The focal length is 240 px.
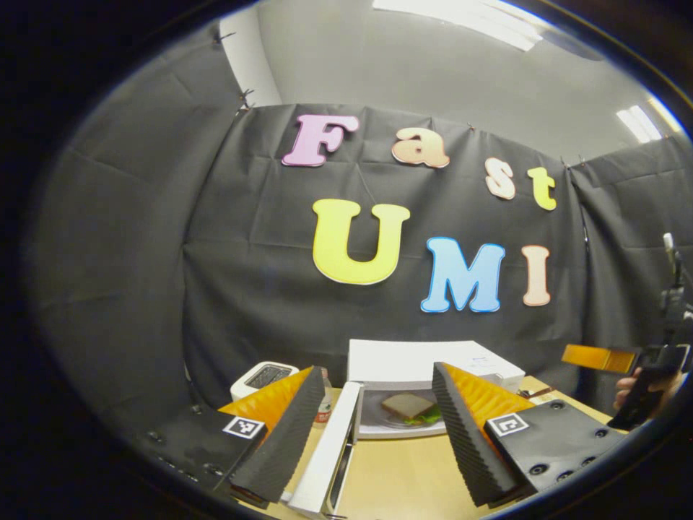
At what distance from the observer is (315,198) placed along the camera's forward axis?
0.850m

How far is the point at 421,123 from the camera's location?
3.008 feet

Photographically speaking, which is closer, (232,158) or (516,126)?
(232,158)

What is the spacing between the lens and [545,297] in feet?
2.551

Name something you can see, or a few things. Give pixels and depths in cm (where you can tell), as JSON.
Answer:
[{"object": "round glass turntable", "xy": [385, 427]}, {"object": "white toaster", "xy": [261, 375], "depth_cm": 52.7}, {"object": "pale wood-grain table", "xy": [403, 473]}, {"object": "sandwich", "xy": [409, 407], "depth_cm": 53.8}, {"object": "small bottle", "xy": [325, 406]}, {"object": "boxy white microwave oven", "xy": [418, 359], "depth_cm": 53.1}]

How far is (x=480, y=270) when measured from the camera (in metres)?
0.821

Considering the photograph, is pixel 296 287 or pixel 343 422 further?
pixel 296 287

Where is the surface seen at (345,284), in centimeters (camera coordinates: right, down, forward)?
(-0.5, 9.6, 80.3)

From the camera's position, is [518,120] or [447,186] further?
[518,120]

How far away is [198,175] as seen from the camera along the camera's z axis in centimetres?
75.2

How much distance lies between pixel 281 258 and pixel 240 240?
0.604 feet

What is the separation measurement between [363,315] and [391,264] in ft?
0.746

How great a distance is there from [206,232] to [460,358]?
3.258ft

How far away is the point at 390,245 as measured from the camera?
0.817m

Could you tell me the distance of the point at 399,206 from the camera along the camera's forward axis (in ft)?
2.774

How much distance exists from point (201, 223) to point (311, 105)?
33.37 inches

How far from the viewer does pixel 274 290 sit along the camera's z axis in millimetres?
786

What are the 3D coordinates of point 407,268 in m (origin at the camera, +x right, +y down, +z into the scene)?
(0.222, 0.034, 0.821)
